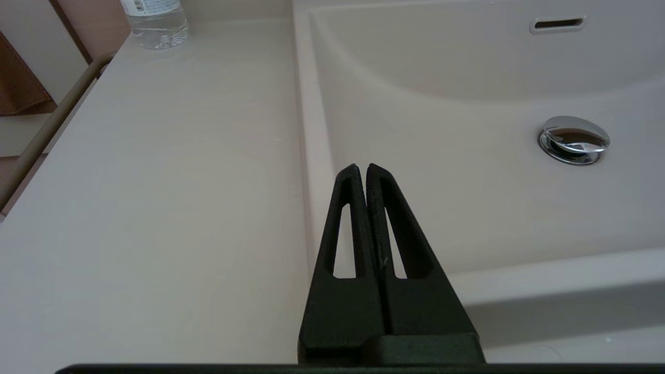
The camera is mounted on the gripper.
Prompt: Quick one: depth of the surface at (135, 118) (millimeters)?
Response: Around 340 mm.

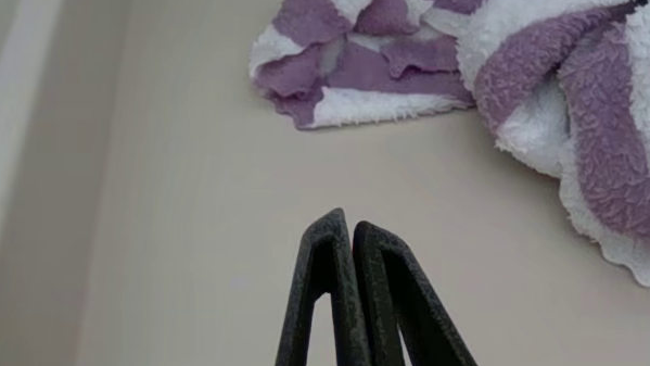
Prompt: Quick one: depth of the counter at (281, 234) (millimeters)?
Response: Around 247 mm.

